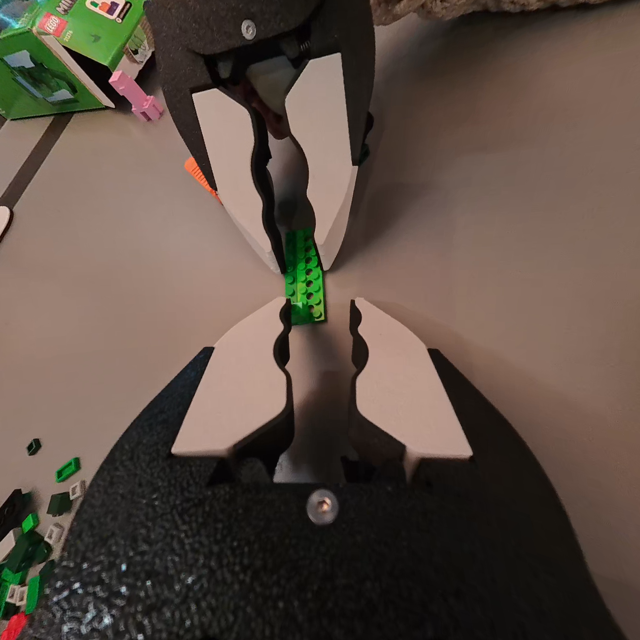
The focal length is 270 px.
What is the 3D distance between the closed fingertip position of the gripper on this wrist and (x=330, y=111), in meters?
0.086

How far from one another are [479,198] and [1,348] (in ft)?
1.284

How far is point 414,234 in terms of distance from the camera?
154mm

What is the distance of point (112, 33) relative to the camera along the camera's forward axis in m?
0.273

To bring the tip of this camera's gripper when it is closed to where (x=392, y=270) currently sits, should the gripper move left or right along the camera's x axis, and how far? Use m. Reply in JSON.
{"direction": "right", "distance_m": 0.040}

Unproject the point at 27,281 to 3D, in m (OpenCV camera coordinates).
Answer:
(-0.284, -0.037, 0.260)

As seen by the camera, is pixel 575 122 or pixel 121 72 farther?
pixel 121 72

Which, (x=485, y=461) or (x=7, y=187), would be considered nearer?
(x=485, y=461)

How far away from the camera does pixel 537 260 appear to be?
130 millimetres

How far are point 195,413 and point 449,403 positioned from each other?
6.8 centimetres

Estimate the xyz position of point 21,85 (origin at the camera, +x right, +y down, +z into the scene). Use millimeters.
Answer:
(-370, -291, 332)

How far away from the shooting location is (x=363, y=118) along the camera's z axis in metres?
0.116

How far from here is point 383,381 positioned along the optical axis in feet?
0.264

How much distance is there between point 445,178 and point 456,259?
0.054 metres

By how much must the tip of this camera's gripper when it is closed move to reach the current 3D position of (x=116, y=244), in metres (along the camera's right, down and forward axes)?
(-0.180, -0.057, 0.092)

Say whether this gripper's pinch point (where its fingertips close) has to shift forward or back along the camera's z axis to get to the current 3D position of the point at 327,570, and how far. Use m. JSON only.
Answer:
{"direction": "back", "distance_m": 0.102}

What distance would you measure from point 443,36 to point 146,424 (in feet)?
0.972

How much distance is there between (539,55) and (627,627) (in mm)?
276

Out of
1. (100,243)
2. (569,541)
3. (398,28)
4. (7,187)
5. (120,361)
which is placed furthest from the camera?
(7,187)

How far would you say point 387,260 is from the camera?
0.504ft

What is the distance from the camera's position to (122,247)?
0.232 m

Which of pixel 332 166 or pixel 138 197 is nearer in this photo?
pixel 332 166

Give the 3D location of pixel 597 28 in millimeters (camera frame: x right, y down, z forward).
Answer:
(164, -172, 159)

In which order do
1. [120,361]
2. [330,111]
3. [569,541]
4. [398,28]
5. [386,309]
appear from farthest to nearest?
1. [398,28]
2. [120,361]
3. [386,309]
4. [330,111]
5. [569,541]

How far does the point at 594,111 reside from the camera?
0.144m

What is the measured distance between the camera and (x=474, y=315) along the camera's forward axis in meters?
0.130
